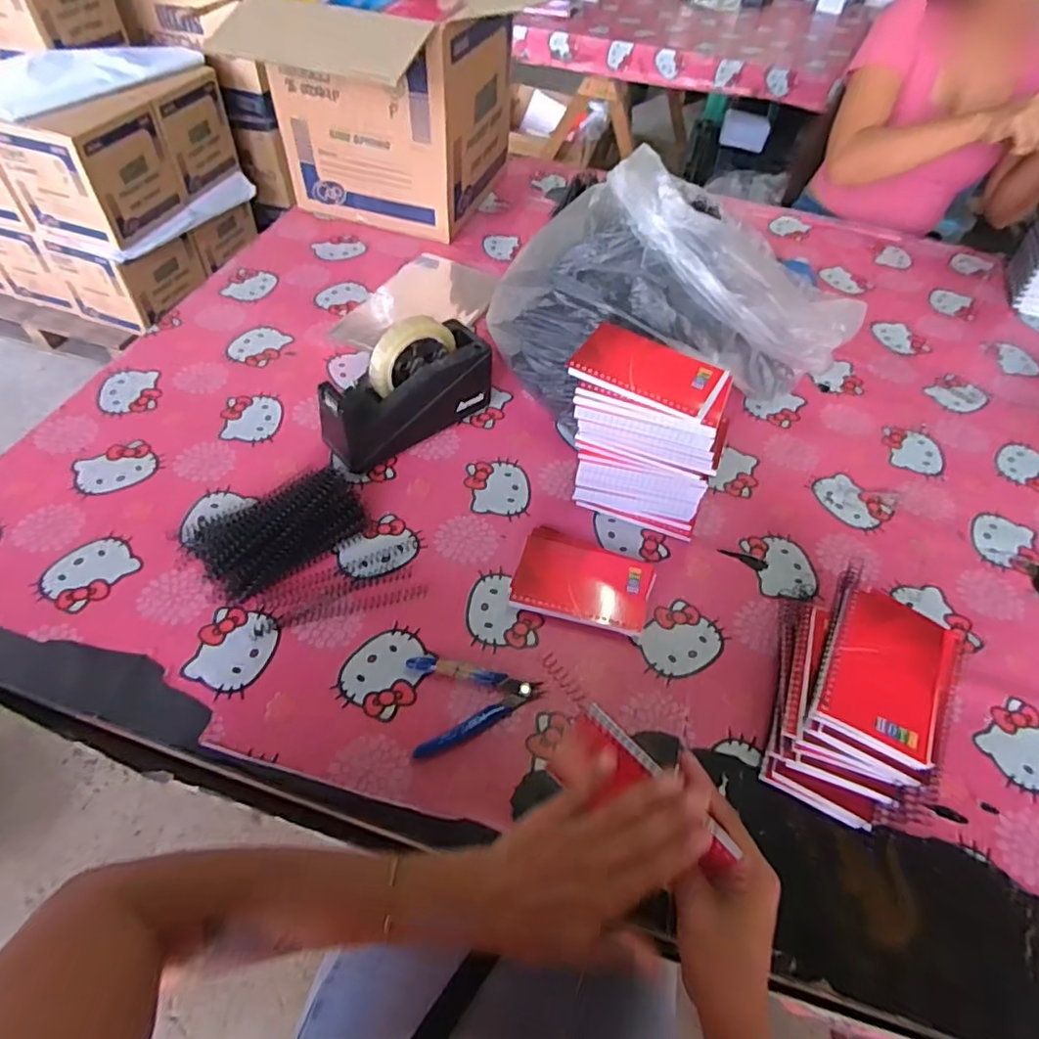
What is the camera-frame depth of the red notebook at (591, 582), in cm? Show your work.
Opposite edges: (518, 565), (649, 598)
Real size parallel to the image plane ≈ 13.8 cm
Size in pixels = sqrt((649 - 518)^2 + (598 - 565)^2) = 135 px
Focal length ≈ 600 px
Depth = focal length * real size / size in pixels = 600 * 13.8 / 135 = 61.3 cm
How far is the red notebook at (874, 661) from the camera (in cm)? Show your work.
Opposite edges: (850, 571), (927, 774)
Real size parallel to the image plane ≈ 17.7 cm
Size in pixels = sqrt((927 - 850)^2 + (774 - 571)^2) = 217 px
Depth = focal length * real size / size in pixels = 600 * 17.7 / 217 = 48.9 cm
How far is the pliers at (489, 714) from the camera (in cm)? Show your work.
Opposite edges: (412, 758), (541, 684)
Real size parallel to the image plane ≈ 13.3 cm
Size in pixels = sqrt((541 - 412)^2 + (758 - 684)^2) = 149 px
Depth = focal length * real size / size in pixels = 600 * 13.3 / 149 = 53.6 cm
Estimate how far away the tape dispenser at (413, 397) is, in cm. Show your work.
Opposite edges: (322, 438), (492, 353)
Real size parallel to the image plane ≈ 22.0 cm
Size in pixels = sqrt((492 - 322)^2 + (438 - 353)^2) = 190 px
Depth = focal length * real size / size in pixels = 600 * 22.0 / 190 = 69.5 cm
